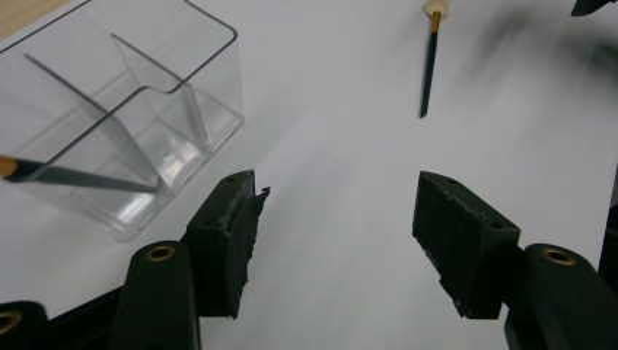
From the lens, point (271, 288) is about 20.4 cm away.
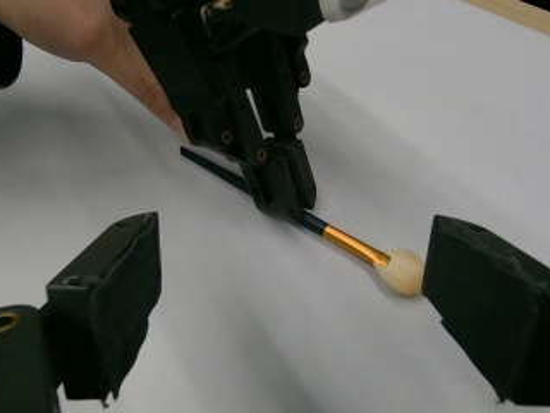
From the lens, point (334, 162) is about 23.2 cm away.
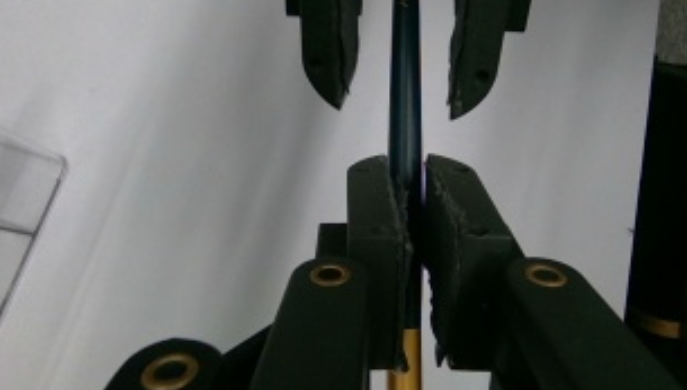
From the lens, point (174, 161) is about 26.1 cm away.
